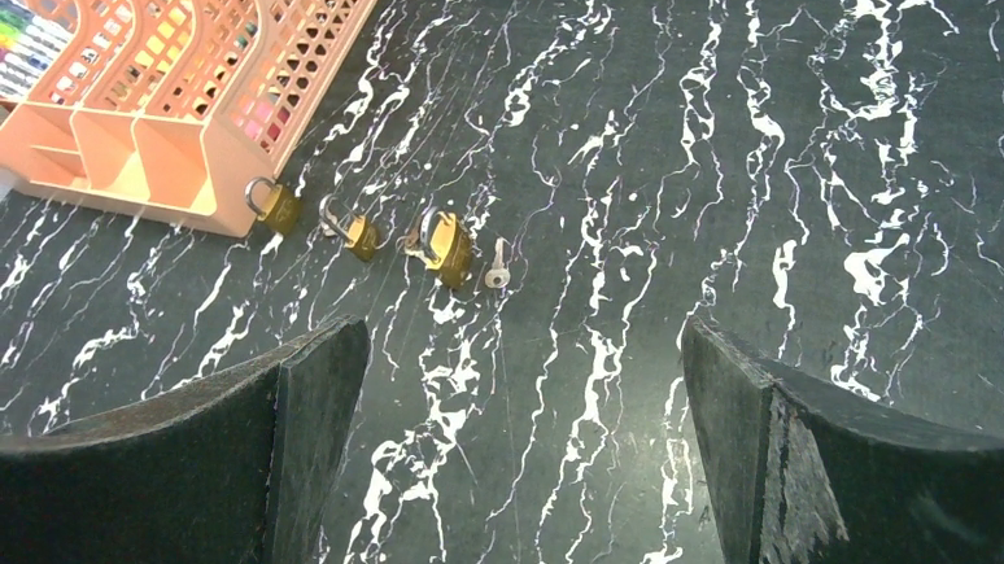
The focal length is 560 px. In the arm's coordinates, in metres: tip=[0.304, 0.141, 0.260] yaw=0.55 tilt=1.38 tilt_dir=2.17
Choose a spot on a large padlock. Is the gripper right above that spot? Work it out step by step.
Large padlock: pixel (280, 209)
Going straight down, the gripper lands at: (628, 467)
Gap right in the picture ≈ -0.285 m
Gap up in the picture ≈ 0.223 m
Picture right, in the arm's axes = (cos(yaw), sin(yaw)) = (cos(0.55), sin(0.55)) = (0.853, 0.523)
Picture up, in the arm's axes = (-sin(yaw), cos(yaw)) = (-0.523, 0.853)
Move = gap right · picture right + gap up · picture up = -0.285 · (0.853, 0.523) + 0.223 · (-0.523, 0.853) = (-0.360, 0.041) m
New position = tip + move = (0.304, 0.141) + (-0.360, 0.041) = (-0.056, 0.182) m
Distance to move = √((-0.360)² + 0.041²) = 0.362 m
Lined up (within 0.02 m)? 0.362 ≥ 0.02, so no
